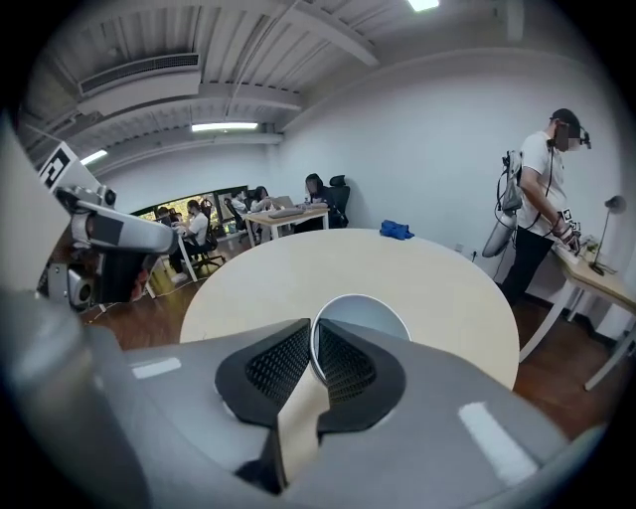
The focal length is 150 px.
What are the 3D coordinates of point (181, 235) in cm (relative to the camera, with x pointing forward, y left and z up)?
(156.1, 177.2, 18.7)

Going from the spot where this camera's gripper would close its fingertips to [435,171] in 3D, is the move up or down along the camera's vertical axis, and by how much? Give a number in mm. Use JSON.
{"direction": "up", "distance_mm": 859}

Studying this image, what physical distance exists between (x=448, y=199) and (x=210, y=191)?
15.133 feet

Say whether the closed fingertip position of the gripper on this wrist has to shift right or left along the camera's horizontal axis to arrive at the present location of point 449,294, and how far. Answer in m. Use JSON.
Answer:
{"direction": "right", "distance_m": 0.345}

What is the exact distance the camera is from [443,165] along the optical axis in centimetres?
113.7

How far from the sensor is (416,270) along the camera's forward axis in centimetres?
42.4

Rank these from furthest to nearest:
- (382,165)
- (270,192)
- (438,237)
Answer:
(270,192), (382,165), (438,237)

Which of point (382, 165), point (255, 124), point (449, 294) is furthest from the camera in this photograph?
point (255, 124)

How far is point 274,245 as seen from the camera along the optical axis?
735 mm

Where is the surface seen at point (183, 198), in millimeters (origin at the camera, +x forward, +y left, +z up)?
(2868, 3297, 1255)

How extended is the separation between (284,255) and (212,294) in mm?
304

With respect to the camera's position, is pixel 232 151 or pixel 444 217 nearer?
pixel 444 217

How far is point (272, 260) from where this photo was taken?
571 millimetres

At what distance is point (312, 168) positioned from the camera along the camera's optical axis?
2.619 meters

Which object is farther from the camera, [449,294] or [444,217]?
[444,217]

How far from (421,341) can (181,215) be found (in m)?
3.968

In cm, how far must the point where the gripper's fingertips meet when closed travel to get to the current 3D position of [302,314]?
23.1

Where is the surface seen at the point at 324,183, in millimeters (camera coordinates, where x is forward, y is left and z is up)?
(2510, -113, 1155)

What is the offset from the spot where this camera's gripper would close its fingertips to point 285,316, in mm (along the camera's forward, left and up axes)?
(206, 64, -95)

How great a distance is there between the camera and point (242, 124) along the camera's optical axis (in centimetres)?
201.4

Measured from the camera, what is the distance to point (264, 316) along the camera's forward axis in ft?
1.026

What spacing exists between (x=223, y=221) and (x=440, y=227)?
4525mm

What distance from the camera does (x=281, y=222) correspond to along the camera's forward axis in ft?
4.653

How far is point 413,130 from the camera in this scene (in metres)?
1.210

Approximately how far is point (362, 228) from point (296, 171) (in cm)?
191.6

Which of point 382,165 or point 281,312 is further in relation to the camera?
point 382,165

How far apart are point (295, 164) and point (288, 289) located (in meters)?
3.212
